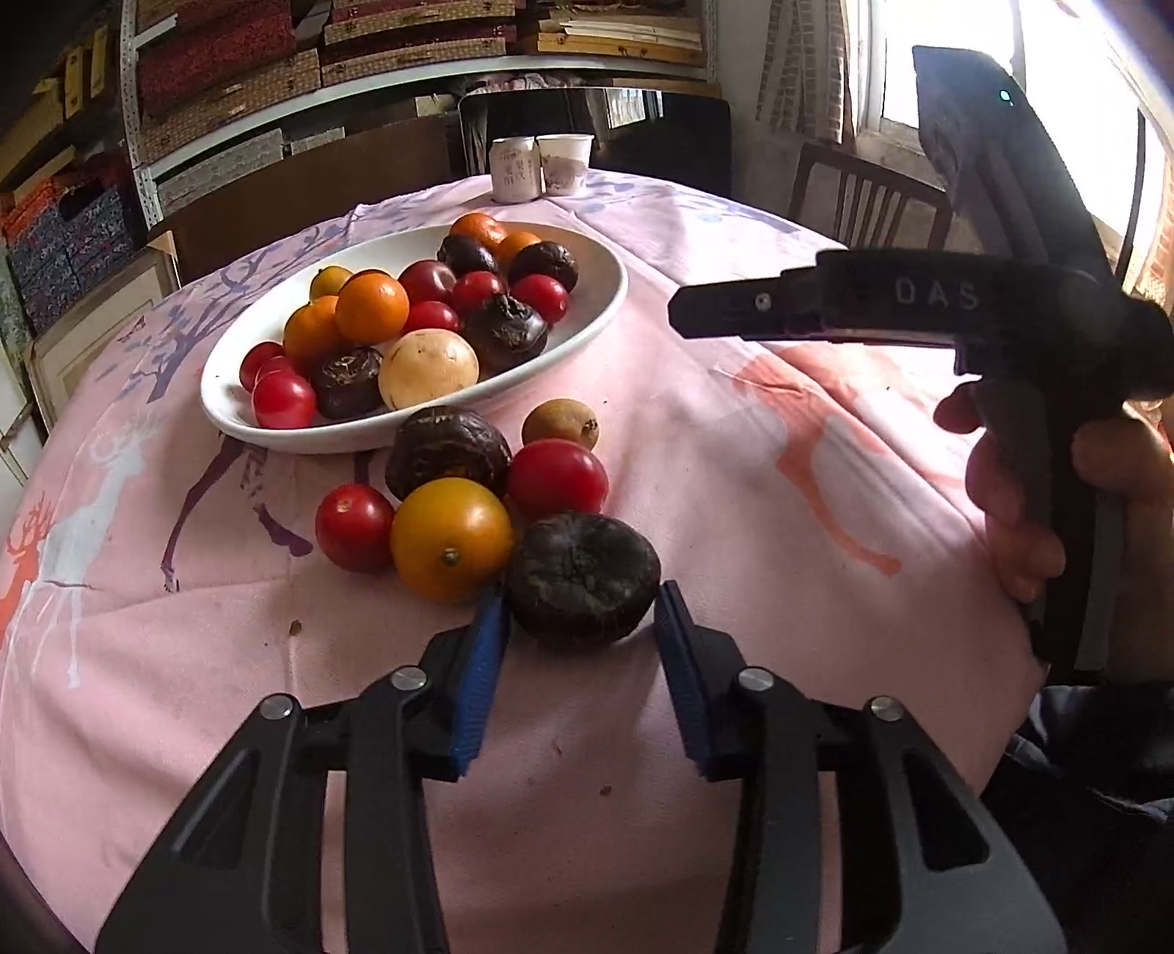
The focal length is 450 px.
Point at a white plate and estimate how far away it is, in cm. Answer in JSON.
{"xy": [417, 246], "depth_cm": 30.8}
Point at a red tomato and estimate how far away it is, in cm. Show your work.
Location: (556, 475)
Opposite edges: (508, 482), (604, 471)
Span in pixels = √((604 − 508)² + (482 − 471)²) = 97 px
True span ≈ 3.1 cm
Distance from the camera = focal length × true span ÷ span in pixels = 450 × 3.1 ÷ 97 = 14.4 cm
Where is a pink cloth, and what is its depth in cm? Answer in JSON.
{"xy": [792, 485], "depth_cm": 16.1}
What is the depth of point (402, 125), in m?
0.86
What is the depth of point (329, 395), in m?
0.18
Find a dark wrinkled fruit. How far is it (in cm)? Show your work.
Location: (580, 577)
Opposite edges: (516, 548), (643, 615)
Span in pixels = √((643 − 516)² + (615 − 548)²) = 144 px
True span ≈ 3.7 cm
Distance from the camera = focal length × true span ÷ span in pixels = 450 × 3.7 ÷ 144 = 11.6 cm
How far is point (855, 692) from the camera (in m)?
0.10
